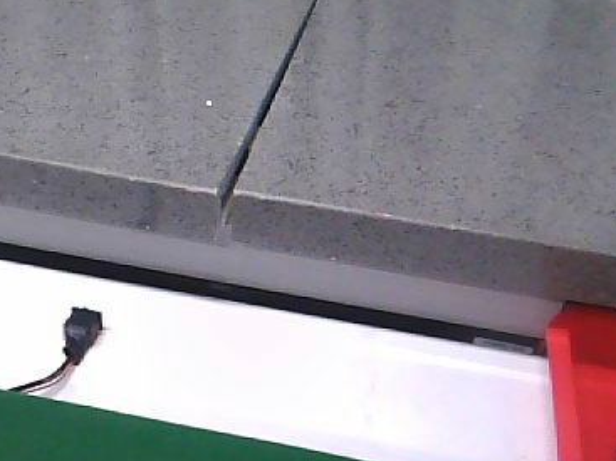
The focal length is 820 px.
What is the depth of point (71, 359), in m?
0.524
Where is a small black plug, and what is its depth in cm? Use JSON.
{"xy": [84, 327], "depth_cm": 53.3}
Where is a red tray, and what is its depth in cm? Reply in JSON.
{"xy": [606, 352], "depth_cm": 52.9}
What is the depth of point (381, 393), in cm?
51.8
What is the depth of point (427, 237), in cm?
49.8
